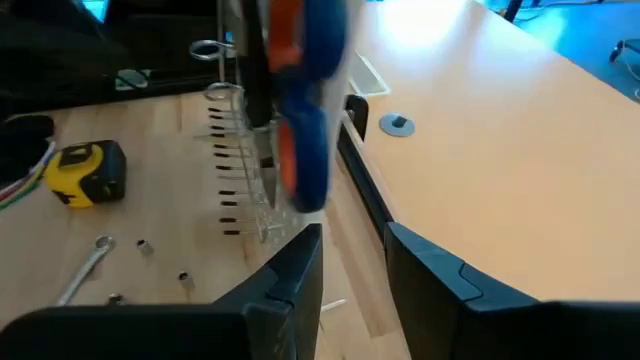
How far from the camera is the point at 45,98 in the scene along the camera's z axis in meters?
0.516

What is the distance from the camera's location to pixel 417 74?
2.532 ft

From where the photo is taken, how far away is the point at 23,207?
0.405 m

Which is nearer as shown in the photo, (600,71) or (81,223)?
(81,223)

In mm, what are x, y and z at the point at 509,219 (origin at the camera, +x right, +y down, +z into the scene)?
(260, 54, 459)

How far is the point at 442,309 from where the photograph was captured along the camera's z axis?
6.5 centimetres

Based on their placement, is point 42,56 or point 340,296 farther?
point 340,296

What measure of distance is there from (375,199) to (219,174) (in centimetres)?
22.0

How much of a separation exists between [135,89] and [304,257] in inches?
23.56

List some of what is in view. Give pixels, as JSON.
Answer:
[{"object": "scissors", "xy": [301, 111]}]

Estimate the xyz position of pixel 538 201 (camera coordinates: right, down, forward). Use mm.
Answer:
(321, 30, 489)

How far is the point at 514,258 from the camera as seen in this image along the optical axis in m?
0.411

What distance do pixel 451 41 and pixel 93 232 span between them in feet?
3.065

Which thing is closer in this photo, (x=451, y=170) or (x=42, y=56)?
(x=42, y=56)

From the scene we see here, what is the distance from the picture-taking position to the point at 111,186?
394mm

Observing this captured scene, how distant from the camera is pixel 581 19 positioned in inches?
125.84

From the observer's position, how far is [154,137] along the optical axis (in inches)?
19.73

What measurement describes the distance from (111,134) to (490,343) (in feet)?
1.915
